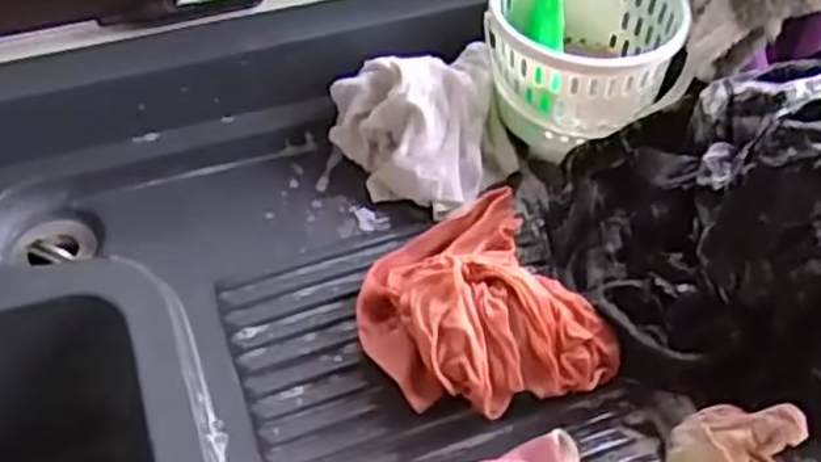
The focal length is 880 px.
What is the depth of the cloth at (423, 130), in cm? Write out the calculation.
Endpoints: (328, 138), (491, 93)
True span ≈ 12.2 cm
Span in pixels = √((491 − 328)² + (138 − 93)²) = 169 px
Depth = focal length × true span ÷ span in pixels = 880 × 12.2 ÷ 169 = 63.5 cm
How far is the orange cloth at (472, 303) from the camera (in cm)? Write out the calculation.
Endpoints: (461, 211), (591, 390)
True span ≈ 13.3 cm
Span in pixels = √((591 − 461)² + (390 − 211)²) = 221 px
Depth = focal length × true span ÷ span in pixels = 880 × 13.3 ÷ 221 = 53.0 cm
